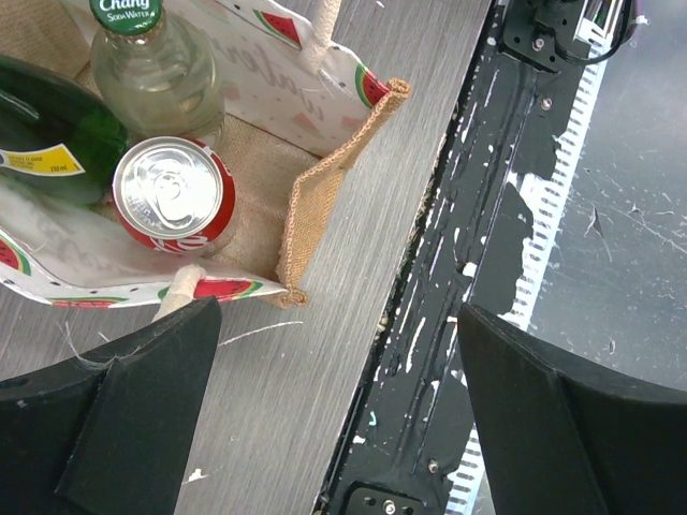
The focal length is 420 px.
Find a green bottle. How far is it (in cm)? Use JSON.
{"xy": [43, 133], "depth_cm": 19.5}
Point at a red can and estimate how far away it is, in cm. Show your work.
Pixel: (174, 193)
Endpoints: (113, 194), (234, 194)
Size in the image = 234 - 113 = 121 px
Physical size ≈ 6.1 cm
Distance from the camera = focal length * physical size / size in the image = 420 * 6.1 / 121 = 21.2 cm
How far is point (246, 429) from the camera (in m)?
0.33
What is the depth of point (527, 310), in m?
0.39
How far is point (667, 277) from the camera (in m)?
0.42
